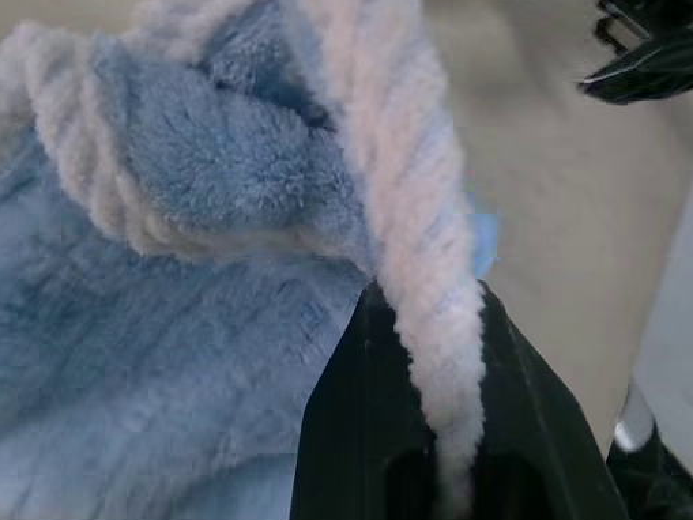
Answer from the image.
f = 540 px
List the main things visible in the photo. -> Fluffy cloth, black gripper, pale surface
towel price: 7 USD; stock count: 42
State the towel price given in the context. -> The towel price is 7 USD.
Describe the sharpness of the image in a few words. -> Soft and somewhat blurry
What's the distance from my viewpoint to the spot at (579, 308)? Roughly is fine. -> 27 cm
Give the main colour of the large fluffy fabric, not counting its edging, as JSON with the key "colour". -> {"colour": "blue"}
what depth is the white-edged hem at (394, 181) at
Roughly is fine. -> 6 cm
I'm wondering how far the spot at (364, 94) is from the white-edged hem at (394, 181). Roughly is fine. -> 1 cm
